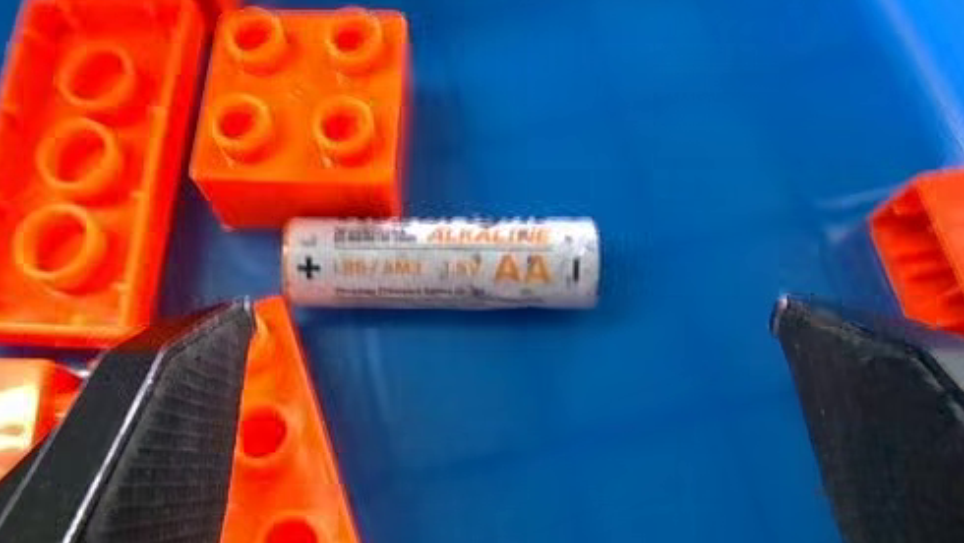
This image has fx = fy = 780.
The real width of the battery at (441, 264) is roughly 1.4cm.
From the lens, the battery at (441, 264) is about 12.0cm away.
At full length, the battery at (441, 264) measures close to 4.9cm.
